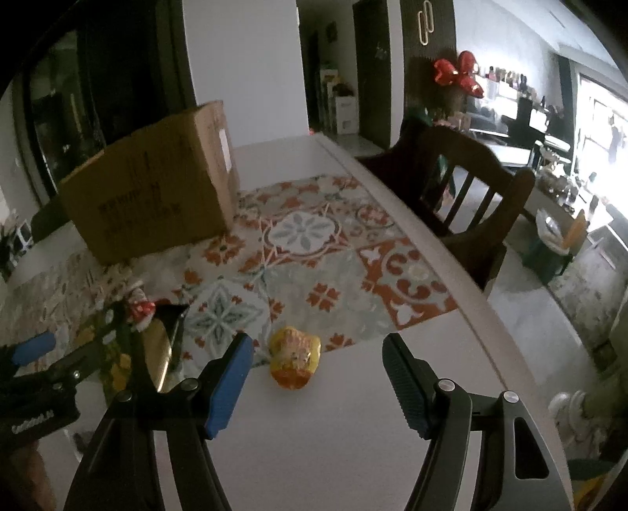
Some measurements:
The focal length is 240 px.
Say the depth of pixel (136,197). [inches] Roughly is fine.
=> I'd estimate 8 inches.
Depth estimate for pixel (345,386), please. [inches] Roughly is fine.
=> About 6 inches from the camera.
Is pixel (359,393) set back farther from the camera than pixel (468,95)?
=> No.
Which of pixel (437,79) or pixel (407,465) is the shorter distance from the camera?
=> Should be pixel (407,465).
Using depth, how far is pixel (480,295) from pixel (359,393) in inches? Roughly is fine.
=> It comes to 5 inches.
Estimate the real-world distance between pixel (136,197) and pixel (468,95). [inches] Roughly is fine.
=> roughly 114 inches
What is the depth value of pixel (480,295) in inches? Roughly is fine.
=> 7 inches from the camera.
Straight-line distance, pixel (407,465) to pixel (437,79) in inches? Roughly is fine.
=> Roughly 105 inches in a straight line.
